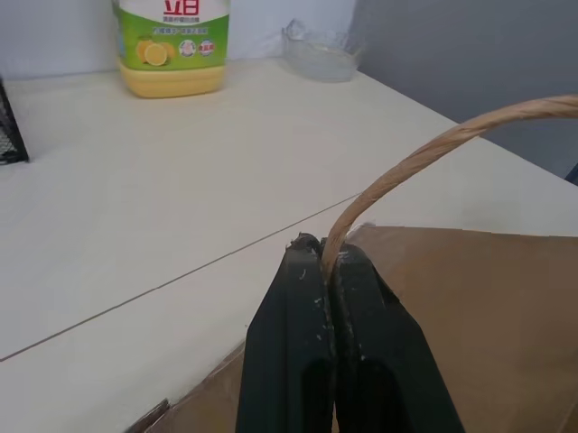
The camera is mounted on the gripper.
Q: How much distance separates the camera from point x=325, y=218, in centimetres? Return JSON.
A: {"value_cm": 36.0}
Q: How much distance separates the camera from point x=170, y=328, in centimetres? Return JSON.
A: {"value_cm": 24.2}
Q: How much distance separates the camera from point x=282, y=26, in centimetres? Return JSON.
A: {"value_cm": 69.0}
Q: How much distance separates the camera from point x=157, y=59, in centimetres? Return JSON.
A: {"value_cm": 44.7}
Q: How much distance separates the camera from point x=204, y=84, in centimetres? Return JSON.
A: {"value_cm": 50.7}
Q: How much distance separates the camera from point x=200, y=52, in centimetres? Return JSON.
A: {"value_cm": 47.3}
